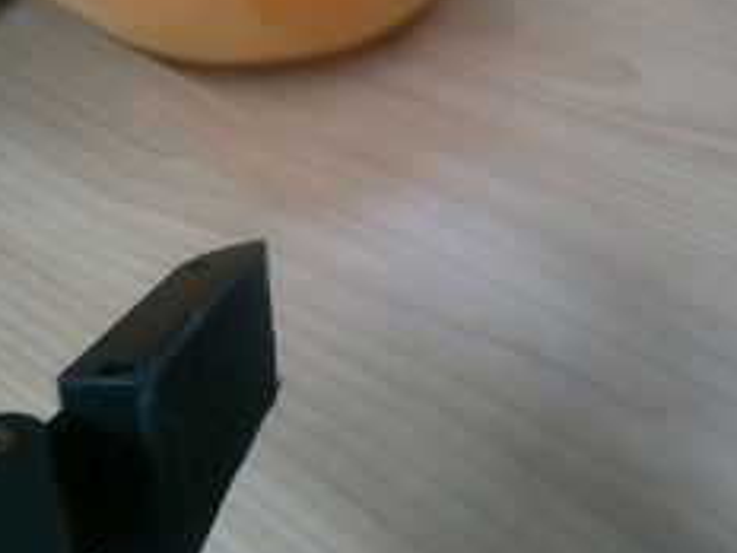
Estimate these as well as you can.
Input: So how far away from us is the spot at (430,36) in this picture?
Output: The spot at (430,36) lies at roughly 22 centimetres from the camera.
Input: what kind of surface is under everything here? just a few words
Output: light wood-grain surface
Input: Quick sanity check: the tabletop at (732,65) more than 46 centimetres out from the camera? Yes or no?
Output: no
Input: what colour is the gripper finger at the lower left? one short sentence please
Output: the gripper finger is black.
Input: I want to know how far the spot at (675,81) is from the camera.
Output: The range from the camera to the spot at (675,81) is 20 centimetres.
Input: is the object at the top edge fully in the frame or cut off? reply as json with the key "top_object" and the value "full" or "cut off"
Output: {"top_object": "cut off"}
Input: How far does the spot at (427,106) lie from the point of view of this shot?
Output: The range from the camera to the spot at (427,106) is 21 centimetres.
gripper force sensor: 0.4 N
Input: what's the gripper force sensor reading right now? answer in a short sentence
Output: the gripper force sensor reads 0.4 N.
